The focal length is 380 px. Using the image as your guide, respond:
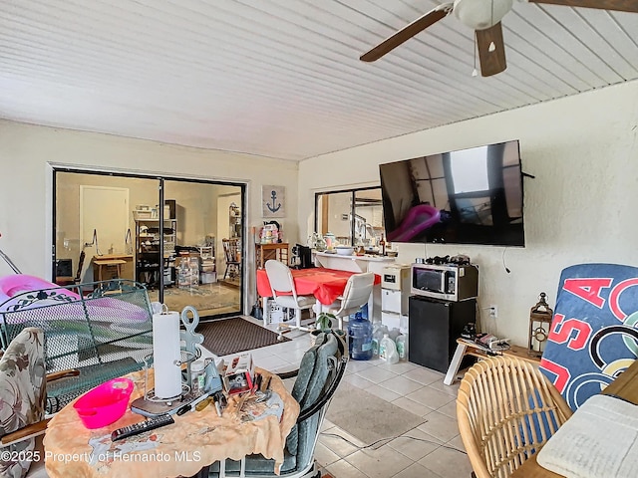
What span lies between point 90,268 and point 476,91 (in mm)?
4924

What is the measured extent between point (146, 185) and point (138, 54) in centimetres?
303

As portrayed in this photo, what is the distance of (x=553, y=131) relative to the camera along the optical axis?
3291 millimetres

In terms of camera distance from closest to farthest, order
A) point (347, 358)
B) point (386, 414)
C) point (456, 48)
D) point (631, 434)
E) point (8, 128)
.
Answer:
1. point (631, 434)
2. point (347, 358)
3. point (456, 48)
4. point (386, 414)
5. point (8, 128)

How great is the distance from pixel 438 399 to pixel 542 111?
2.69 metres

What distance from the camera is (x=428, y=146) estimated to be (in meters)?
4.30

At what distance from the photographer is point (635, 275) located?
2.09 m

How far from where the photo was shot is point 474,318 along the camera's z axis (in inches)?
150

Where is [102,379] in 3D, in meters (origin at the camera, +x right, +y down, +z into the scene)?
(-1.42, 0.92, 2.46)

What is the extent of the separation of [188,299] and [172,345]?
15.1 ft

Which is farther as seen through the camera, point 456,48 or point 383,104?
point 383,104

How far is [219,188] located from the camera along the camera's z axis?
588cm

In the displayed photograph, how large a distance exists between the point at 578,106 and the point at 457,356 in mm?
2377

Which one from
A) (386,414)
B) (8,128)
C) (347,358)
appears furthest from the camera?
(8,128)

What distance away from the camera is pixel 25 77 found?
111 inches

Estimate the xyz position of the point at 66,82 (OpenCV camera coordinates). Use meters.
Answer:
(-1.96, -1.21, 2.92)

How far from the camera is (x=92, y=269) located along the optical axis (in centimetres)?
496

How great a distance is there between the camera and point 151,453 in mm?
1239

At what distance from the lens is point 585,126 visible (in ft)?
10.2

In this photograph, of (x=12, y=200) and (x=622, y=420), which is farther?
(x=12, y=200)

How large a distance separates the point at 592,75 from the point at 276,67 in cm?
230

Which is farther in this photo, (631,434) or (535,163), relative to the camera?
(535,163)

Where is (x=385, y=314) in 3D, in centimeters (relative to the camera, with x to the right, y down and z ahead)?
(79, 90, 452)
